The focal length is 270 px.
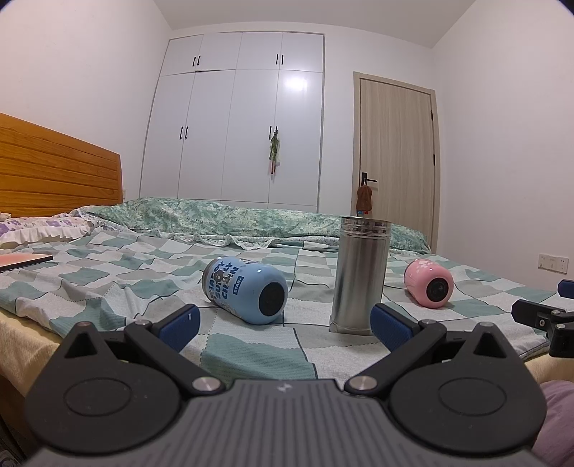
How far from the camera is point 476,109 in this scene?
5.520 ft

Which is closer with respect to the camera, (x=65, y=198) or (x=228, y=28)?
(x=65, y=198)

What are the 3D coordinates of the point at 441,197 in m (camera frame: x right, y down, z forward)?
(1.550, -0.416, 2.375)

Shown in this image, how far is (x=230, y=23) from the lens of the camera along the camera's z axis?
2.217 meters

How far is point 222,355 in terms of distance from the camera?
0.236 meters

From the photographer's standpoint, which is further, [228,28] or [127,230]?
[228,28]

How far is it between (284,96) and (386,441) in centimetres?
264.7

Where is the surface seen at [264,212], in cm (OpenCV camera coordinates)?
(-11.2, -12.6, 128.7)

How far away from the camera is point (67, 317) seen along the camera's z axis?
236 millimetres

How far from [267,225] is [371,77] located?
7.019 feet

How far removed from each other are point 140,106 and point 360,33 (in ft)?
8.022

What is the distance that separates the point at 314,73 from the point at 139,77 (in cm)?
171.6

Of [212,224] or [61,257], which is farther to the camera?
[212,224]

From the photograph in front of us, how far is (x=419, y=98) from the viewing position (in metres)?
2.300

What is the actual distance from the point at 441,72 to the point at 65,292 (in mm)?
3319

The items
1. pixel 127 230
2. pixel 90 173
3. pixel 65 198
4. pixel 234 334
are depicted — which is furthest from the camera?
pixel 90 173

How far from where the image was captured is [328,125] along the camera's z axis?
2.319 meters

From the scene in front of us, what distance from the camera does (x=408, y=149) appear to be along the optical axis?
92.17 inches

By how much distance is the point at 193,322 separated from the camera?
0.129 m

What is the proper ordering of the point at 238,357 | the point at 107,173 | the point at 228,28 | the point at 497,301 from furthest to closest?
1. the point at 228,28
2. the point at 107,173
3. the point at 497,301
4. the point at 238,357

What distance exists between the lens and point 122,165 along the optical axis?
1.988 meters

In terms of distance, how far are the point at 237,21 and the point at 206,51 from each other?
1.724 ft

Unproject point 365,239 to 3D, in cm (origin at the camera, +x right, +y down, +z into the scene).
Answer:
(8.8, 0.1, 29.8)
